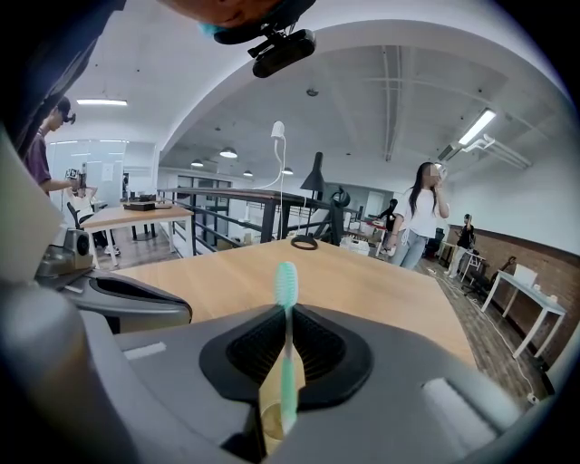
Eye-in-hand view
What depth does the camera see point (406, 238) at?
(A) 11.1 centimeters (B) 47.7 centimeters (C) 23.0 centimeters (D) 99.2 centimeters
D
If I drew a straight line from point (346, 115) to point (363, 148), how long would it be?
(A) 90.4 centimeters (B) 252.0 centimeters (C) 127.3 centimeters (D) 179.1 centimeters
D
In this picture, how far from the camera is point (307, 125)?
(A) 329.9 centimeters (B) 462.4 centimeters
A
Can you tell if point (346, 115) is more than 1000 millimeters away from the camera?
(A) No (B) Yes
B
